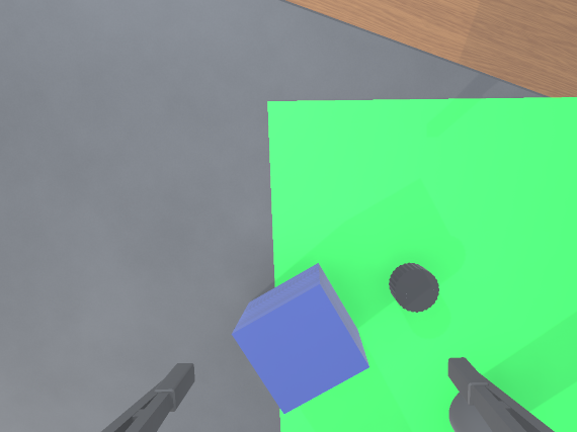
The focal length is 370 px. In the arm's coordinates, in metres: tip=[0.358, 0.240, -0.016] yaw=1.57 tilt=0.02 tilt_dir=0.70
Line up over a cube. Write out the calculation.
Cube: at (301, 339)
Going straight down, the gripper lands at: (319, 323)
Gap right in the picture ≈ -0.009 m
Gap up in the picture ≈ -0.008 m
Picture right, in the arm's axes = (cos(yaw), sin(yaw)) = (cos(1.57), sin(1.57)) = (0.001, 1.000)
Picture up, in the arm's axes = (-sin(yaw), cos(yaw)) = (-1.000, 0.001)
Move = gap right × picture right + gap up × picture up = -0.009 × (0.001, 1.000) + (-0.008) × (-1.000, 0.001) = (0.008, -0.009) m
Goal = tip + move = (0.358, 0.240) + (0.008, -0.009) = (0.366, 0.231) m
Distance to move = √(0.008² + (-0.009)²) = 0.012 m
Lined up before the move (within 0.02 m)? 0.012 < 0.02, so yes
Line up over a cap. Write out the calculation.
Cap: at (413, 287)
Going straight down, the gripper lands at: (319, 323)
Gap right in the picture ≈ 0.054 m
Gap up in the picture ≈ 0.007 m
Picture right, in the arm's axes = (cos(yaw), sin(yaw)) = (cos(1.57), sin(1.57)) = (0.001, 1.000)
Picture up, in the arm's axes = (-sin(yaw), cos(yaw)) = (-1.000, 0.001)
Move = gap right × picture right + gap up × picture up = 0.054 × (0.001, 1.000) + 0.007 × (-1.000, 0.001) = (-0.007, 0.054) m
Goal = tip + move = (0.358, 0.240) + (-0.007, 0.054) = (0.351, 0.294) m
Distance to move = √((-0.007)² + 0.054²) = 0.054 m
Lined up before the move (within 0.02 m)? 0.054 ≥ 0.02, so no
